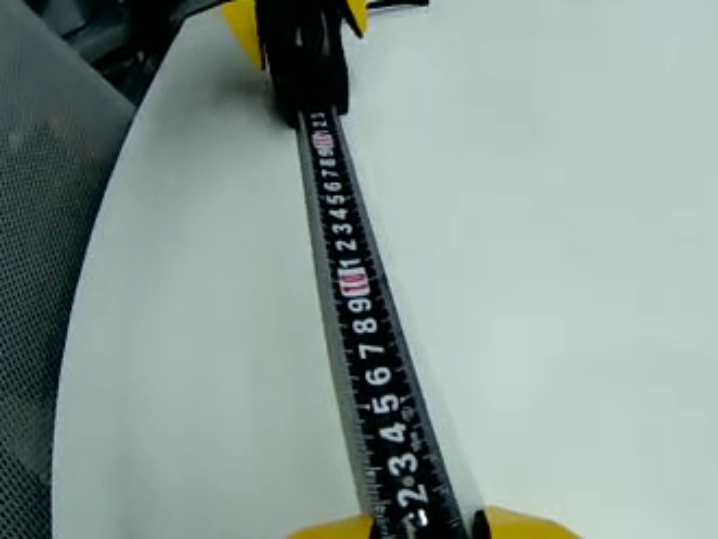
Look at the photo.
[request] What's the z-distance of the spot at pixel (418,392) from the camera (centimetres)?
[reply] 13.7 centimetres
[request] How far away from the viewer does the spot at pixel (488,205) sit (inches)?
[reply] 7.8 inches
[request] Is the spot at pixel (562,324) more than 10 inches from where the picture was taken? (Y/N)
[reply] N
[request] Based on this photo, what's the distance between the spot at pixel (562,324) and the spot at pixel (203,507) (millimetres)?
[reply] 144 millimetres
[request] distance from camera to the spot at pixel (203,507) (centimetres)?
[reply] 13.8 centimetres
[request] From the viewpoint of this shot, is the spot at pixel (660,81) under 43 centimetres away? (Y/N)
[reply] Y
